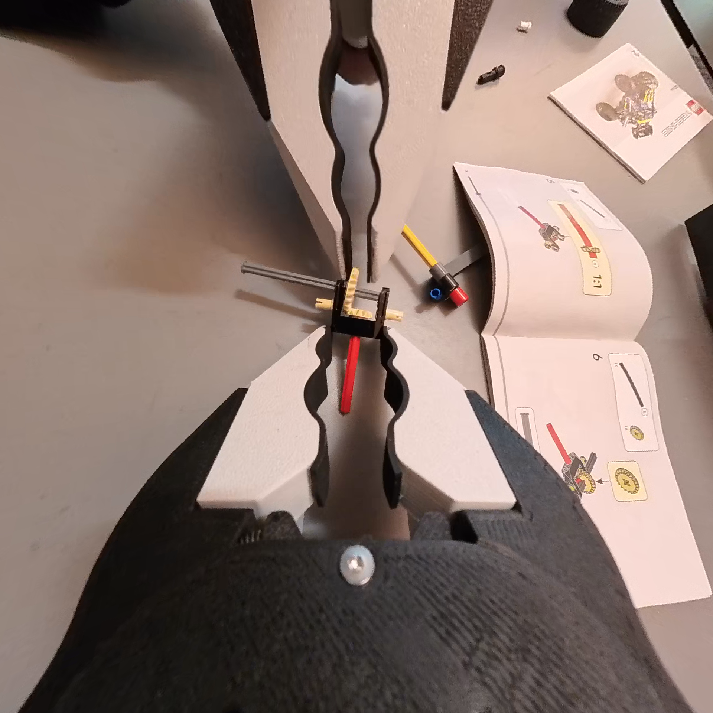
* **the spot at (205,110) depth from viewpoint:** 182 mm
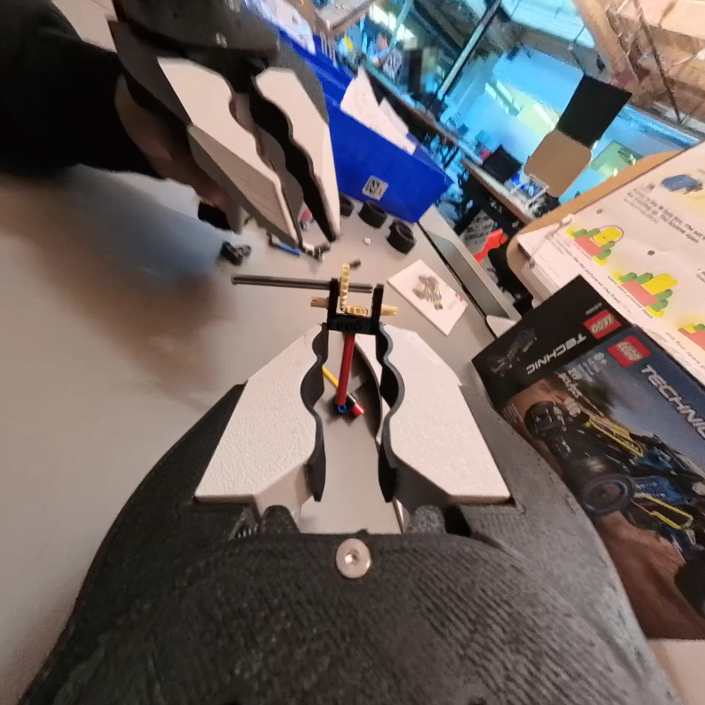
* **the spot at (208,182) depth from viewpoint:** 173 mm
